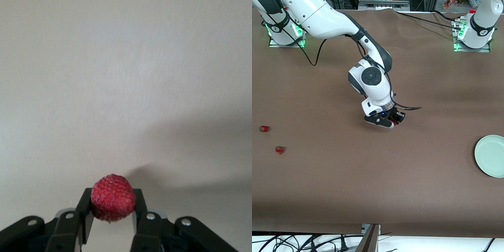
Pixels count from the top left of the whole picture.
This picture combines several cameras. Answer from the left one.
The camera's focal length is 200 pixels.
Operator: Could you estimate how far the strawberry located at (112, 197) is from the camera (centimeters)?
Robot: Close to 13 centimeters.
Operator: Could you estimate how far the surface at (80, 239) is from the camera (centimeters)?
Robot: Close to 12 centimeters.
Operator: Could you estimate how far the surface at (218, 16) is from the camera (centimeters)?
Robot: Close to 15 centimeters.
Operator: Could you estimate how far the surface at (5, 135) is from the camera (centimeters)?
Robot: Close to 23 centimeters.
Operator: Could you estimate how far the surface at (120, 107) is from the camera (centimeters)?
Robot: Close to 18 centimeters.
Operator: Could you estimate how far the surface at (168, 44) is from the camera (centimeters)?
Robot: Close to 16 centimeters.
